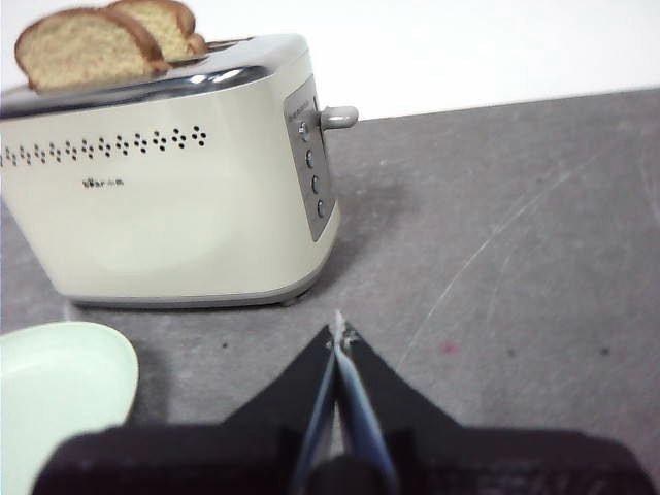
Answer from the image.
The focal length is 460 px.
end effector tip to the toaster distance (millimetres) = 222
the wrong slice alignment move from the tool axis (millimetres; count right and down as positive) = -132, -103
the bread left/right of gripper = left
gripper-frame vertical shift to the bread (millimetres; positive means down) = -83
the wrong slice forward distance from tips along the approach axis (millimetres) = 279
the bread approach depth from fingertips (millimetres) = 216
